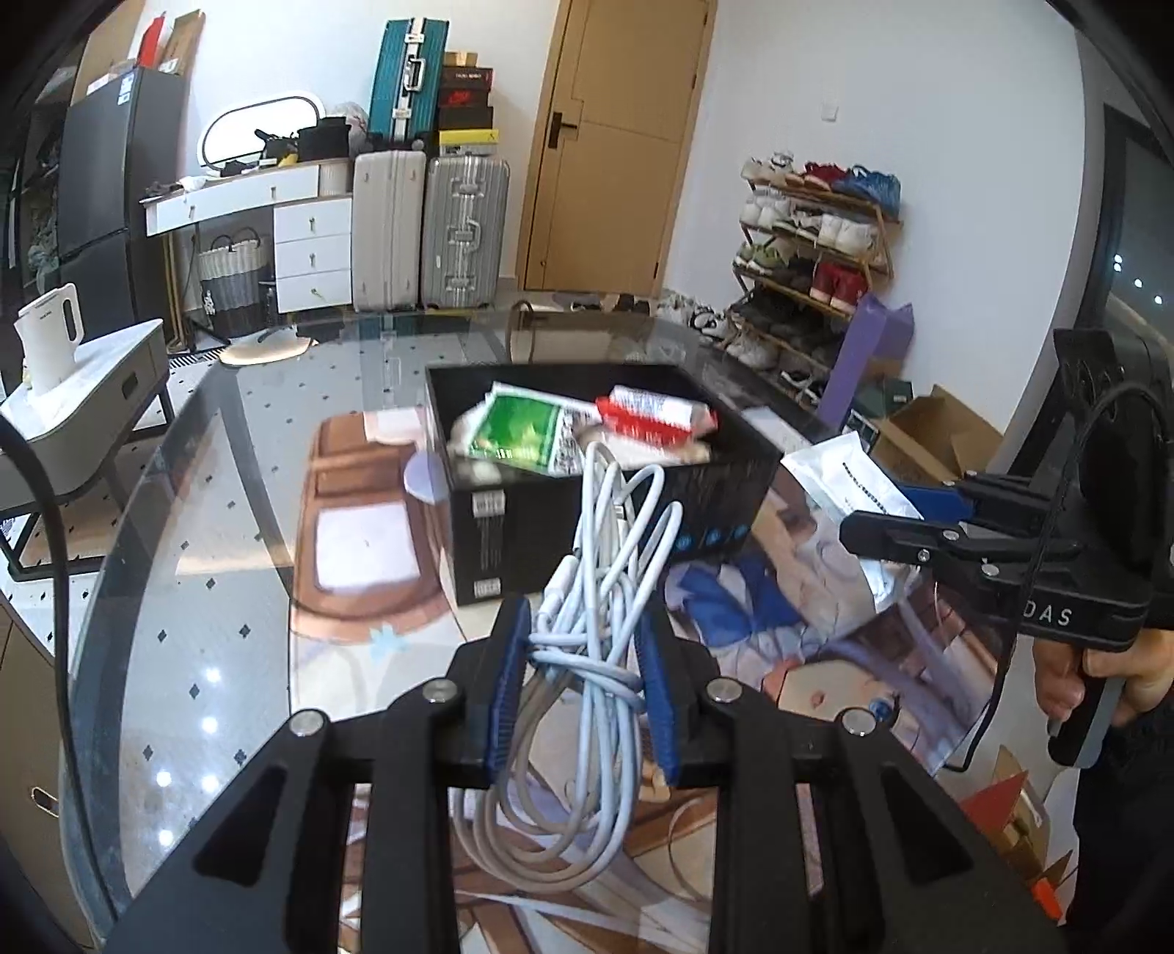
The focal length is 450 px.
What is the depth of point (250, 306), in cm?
146.7
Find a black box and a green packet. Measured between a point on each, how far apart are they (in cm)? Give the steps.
Black box: pixel (511, 531), depth ≈ 19.0 cm
Green packet: pixel (527, 428), depth ≈ 23.3 cm
Difference across the image ≈ 4.9 cm
Depth difference = 23.3 - 19.0 = 4.3 cm
Straight-line distance = √(difference across the image² + depth difference²) = √(4.9² + 4.3²) = 6.5 cm
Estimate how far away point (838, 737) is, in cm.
6.2
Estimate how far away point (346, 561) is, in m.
0.218
